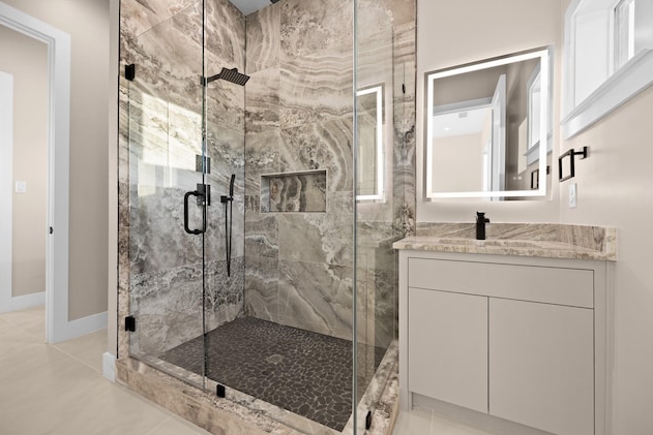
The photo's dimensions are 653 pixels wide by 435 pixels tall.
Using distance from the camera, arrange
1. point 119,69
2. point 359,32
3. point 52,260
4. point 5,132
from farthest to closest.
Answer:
point 5,132, point 52,260, point 119,69, point 359,32

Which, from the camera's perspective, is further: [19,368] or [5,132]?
[5,132]

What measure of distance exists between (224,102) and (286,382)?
1.89 m

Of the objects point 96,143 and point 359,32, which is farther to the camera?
point 96,143

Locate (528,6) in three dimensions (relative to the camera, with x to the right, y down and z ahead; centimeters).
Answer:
(123, -128, 170)

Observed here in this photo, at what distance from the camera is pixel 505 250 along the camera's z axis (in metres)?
1.25

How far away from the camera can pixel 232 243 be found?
211 centimetres

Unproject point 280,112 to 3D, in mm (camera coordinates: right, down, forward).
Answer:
(-390, -904, 2402)

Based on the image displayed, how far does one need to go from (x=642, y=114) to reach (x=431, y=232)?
115 cm

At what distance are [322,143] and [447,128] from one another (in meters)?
0.91

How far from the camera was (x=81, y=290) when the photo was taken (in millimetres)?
2333

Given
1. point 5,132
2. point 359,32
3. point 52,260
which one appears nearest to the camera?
point 359,32

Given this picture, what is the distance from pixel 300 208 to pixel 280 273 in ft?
1.89

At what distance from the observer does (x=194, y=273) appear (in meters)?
1.78

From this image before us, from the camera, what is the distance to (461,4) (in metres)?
1.87

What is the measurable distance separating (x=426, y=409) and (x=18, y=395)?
2.24 metres

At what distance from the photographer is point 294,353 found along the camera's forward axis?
1.87 m

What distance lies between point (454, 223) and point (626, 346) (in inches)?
38.5

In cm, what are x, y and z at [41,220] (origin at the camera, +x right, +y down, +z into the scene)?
(-323, 4, 320)

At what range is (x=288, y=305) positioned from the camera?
7.58 ft

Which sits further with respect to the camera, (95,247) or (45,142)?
(45,142)

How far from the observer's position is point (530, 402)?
1221mm

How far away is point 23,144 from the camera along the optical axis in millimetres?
3045
